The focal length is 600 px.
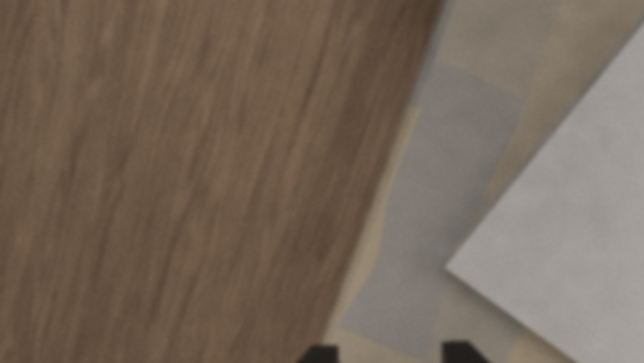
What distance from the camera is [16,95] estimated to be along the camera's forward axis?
100.3 centimetres

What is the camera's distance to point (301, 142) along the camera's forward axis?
0.966m

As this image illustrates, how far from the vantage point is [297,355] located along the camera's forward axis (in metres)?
1.042

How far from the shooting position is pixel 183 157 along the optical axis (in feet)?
3.257

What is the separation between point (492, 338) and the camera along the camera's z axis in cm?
18.9

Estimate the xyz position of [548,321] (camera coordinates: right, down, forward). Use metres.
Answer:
(0.070, 0.044, 0.178)

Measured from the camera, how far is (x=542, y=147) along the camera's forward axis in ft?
0.555

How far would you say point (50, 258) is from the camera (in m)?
1.054

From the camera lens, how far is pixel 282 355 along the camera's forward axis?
104.5cm

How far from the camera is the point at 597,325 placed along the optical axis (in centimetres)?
17.7
